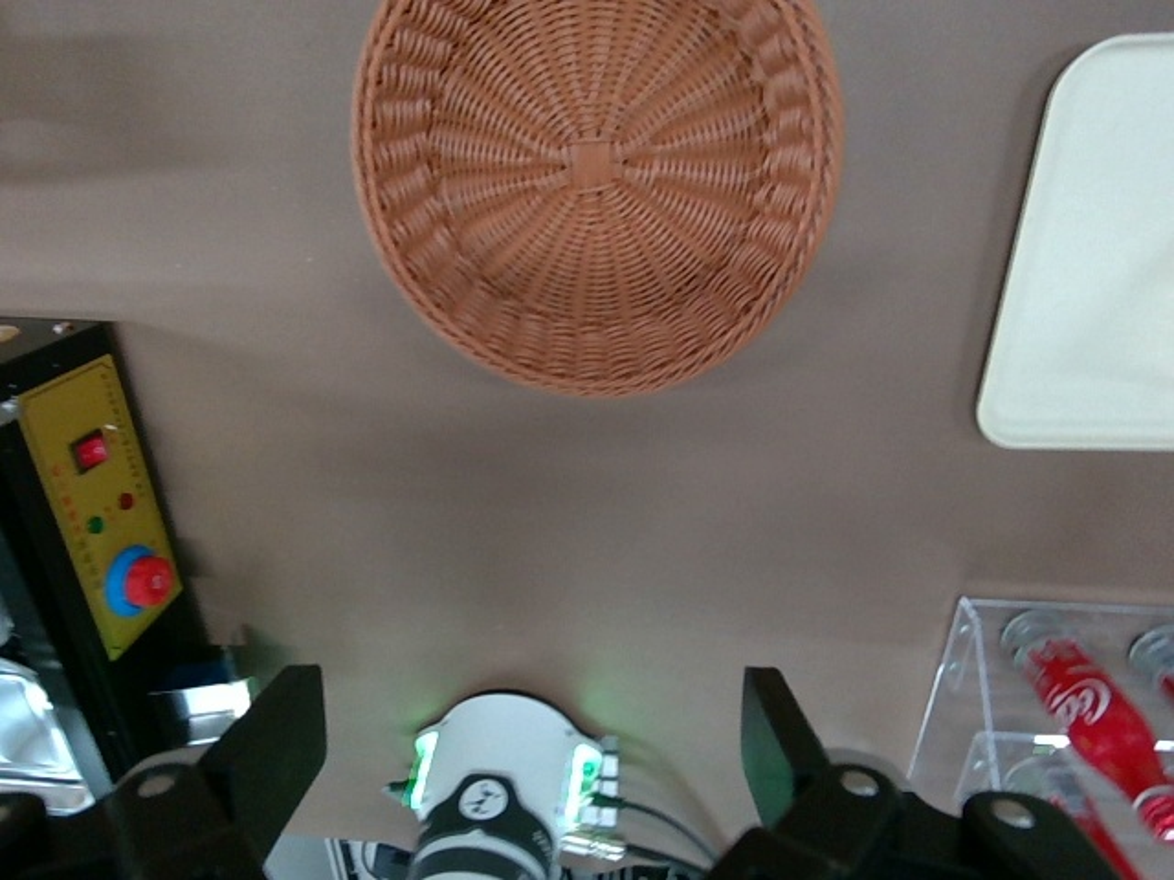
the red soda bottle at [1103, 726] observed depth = 49.3 centimetres
